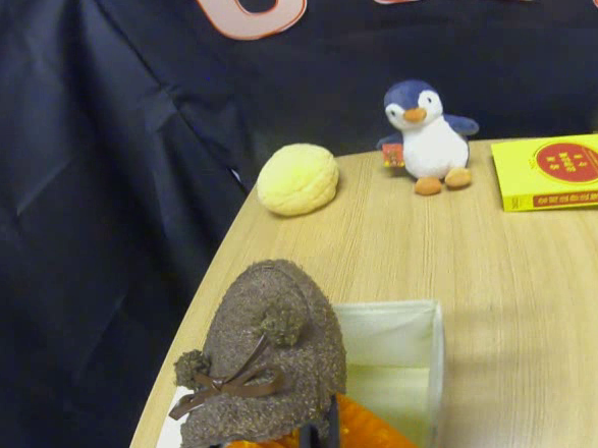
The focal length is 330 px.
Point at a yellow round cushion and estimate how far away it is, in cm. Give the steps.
Location: (296, 178)
Endpoints: (257, 180), (338, 180)
Size in pixels = 338 - 257 = 81 px
Physical size ≈ 15.2 cm
Distance from the camera = focal length · physical size / size in pixels = 330 · 15.2 / 81 = 61.9 cm
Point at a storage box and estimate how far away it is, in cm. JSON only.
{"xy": [404, 360], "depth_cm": 34.2}
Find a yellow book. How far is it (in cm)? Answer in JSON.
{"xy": [567, 172], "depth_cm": 41.6}
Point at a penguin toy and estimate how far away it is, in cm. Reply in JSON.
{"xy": [427, 135], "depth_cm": 51.6}
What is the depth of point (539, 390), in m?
0.291
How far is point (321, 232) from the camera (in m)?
0.603
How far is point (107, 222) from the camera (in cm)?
76.9
